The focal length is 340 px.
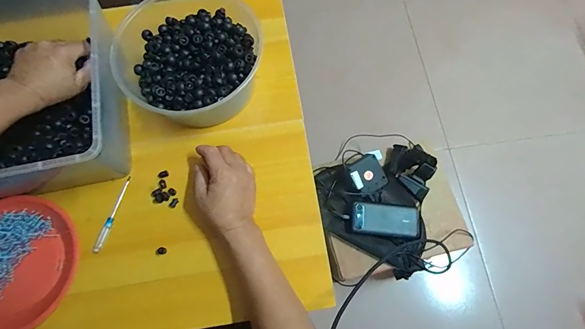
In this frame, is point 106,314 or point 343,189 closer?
point 106,314

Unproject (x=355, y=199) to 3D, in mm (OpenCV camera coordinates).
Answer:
(144, 81, 792)

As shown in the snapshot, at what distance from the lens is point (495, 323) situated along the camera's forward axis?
37.75 inches

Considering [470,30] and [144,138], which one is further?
[470,30]

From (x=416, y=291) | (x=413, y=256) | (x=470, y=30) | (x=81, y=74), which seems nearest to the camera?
(x=81, y=74)

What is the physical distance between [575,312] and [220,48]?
1322 mm

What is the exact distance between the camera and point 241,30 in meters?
0.573

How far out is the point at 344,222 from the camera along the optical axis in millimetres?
787

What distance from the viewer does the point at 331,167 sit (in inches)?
33.68

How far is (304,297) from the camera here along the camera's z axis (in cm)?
49.9

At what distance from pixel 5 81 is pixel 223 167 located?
1.023ft

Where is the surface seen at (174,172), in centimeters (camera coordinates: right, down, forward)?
(-19.0, 1.3, 55.6)

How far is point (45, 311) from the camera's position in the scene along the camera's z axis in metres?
0.477

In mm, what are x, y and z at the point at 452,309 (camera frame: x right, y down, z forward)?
(462, 419, 991)

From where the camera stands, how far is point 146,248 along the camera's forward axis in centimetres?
51.7

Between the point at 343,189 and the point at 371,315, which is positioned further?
the point at 371,315

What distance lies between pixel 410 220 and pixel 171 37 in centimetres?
62.3

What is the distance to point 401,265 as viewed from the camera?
766 millimetres

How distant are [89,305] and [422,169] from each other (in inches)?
27.65

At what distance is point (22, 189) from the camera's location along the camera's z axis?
50.9 cm

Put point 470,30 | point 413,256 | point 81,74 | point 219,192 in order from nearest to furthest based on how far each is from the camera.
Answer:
1. point 219,192
2. point 81,74
3. point 413,256
4. point 470,30

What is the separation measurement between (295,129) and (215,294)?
284 millimetres

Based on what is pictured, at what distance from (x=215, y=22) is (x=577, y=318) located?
4.413ft
